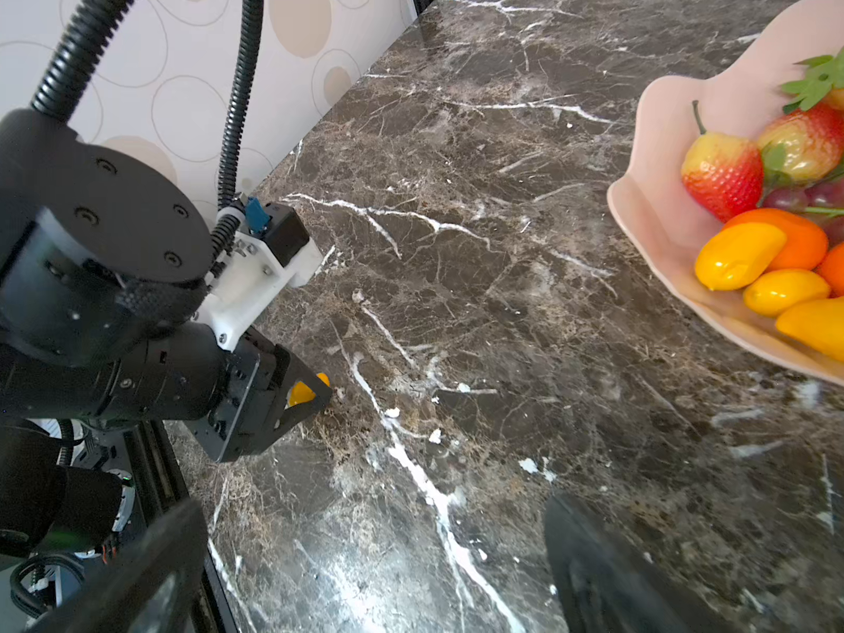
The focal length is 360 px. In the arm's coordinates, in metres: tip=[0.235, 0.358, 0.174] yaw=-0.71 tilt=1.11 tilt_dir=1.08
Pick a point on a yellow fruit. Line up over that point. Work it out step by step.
Yellow fruit: pixel (737, 253)
Spot straight below the gripper: (481, 544)
Error right in the picture ~ 0.163 m
Error up in the picture ~ 0.117 m
Picture right, in the arm's axes = (cos(yaw), sin(yaw)) = (cos(-0.71), sin(-0.71)) = (0.758, -0.652)
Picture up, in the arm's axes = (-sin(yaw), cos(yaw)) = (0.652, 0.758)
Move = error right * picture right + error up * picture up = 0.163 * (0.758, -0.652) + 0.117 * (0.652, 0.758) = (0.200, -0.018) m
Target = tip + move = (0.235, 0.358) + (0.200, -0.018) = (0.435, 0.340) m
Length of the move = sqrt(0.200**2 + (-0.018)**2) = 0.201 m
Lined up before moving (within 0.02 m)? 0.201 >= 0.02, so no
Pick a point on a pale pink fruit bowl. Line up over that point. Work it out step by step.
Pale pink fruit bowl: pixel (667, 225)
Spot straight below the gripper: (481, 544)
Error right in the picture ~ 0.153 m
Error up in the picture ~ 0.161 m
Picture right, in the arm's axes = (cos(yaw), sin(yaw)) = (cos(-0.71), sin(-0.71)) = (0.758, -0.652)
Picture up, in the arm's axes = (-sin(yaw), cos(yaw)) = (0.652, 0.758)
Move = error right * picture right + error up * picture up = 0.153 * (0.758, -0.652) + 0.161 * (0.652, 0.758) = (0.221, 0.022) m
Target = tip + move = (0.235, 0.358) + (0.221, 0.022) = (0.456, 0.380) m
Length of the move = sqrt(0.221**2 + 0.022**2) = 0.222 m
Lined up before moving (within 0.02 m)? 0.222 >= 0.02, so no
